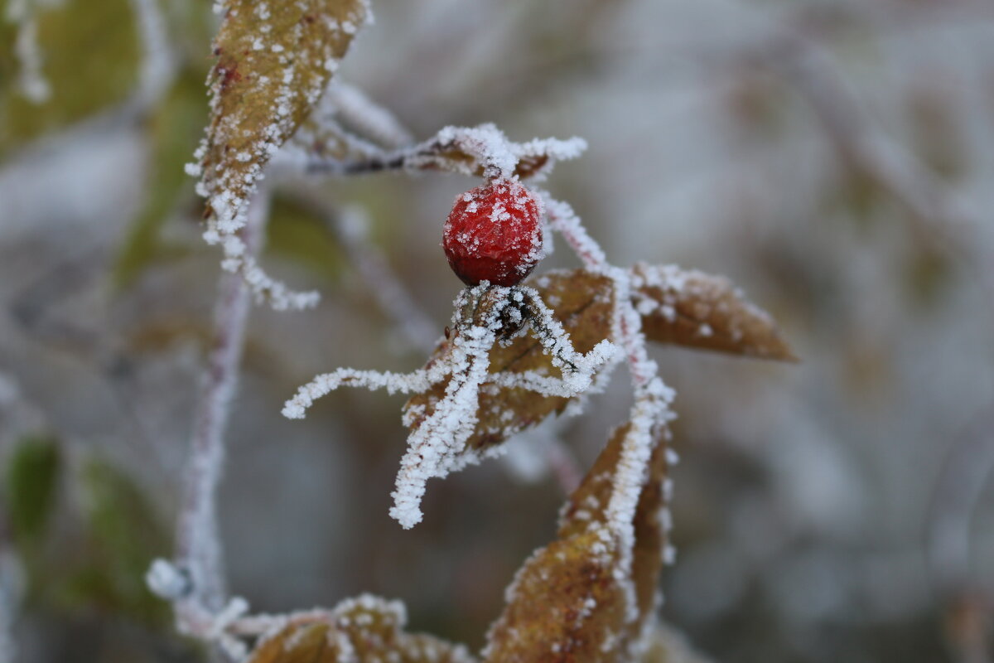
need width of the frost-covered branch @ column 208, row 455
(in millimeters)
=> 4 millimeters
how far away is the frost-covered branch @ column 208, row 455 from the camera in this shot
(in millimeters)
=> 145 millimeters
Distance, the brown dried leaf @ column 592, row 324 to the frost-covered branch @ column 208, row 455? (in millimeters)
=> 49 millimeters
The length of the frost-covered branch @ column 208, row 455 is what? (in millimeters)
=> 50 millimeters
